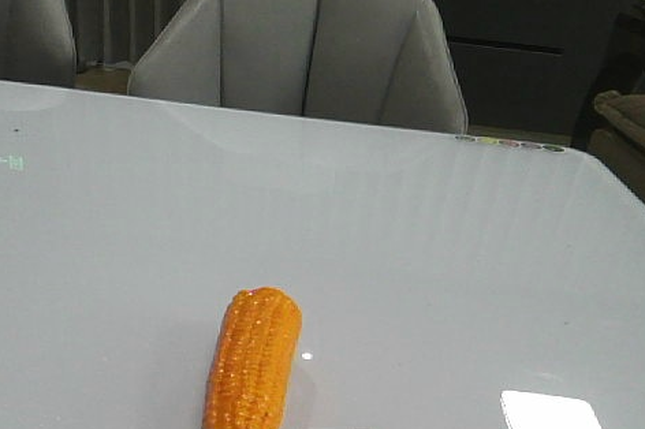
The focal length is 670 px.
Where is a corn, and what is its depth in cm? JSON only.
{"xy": [257, 340], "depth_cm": 35.7}
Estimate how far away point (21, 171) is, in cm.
62.4
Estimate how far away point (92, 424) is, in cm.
35.0
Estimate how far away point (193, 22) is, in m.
0.96
